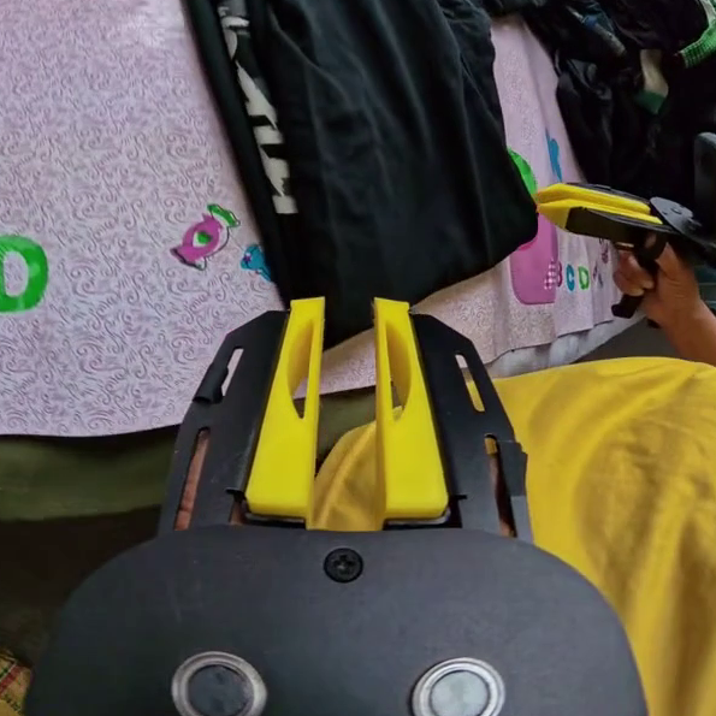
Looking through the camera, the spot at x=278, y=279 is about nineteen centimetres away.
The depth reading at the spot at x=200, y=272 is sixteen centimetres.
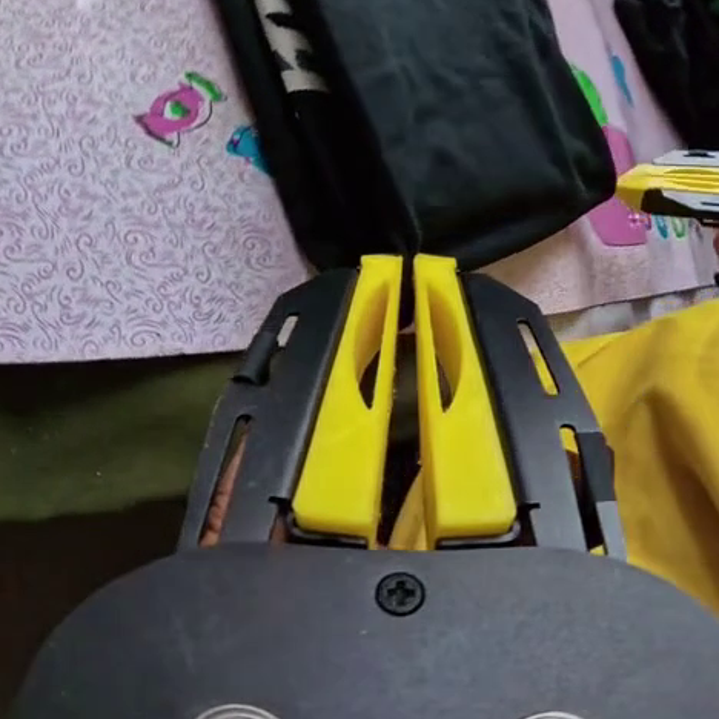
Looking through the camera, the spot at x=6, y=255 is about eleven centimetres away.
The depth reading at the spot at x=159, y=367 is fifteen centimetres.
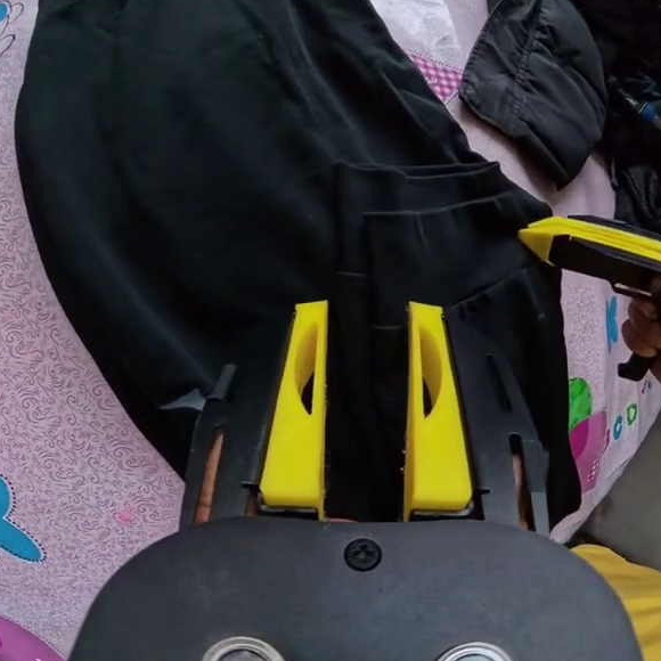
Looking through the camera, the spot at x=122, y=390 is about fourteen centimetres away.
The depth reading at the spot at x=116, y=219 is twelve centimetres.
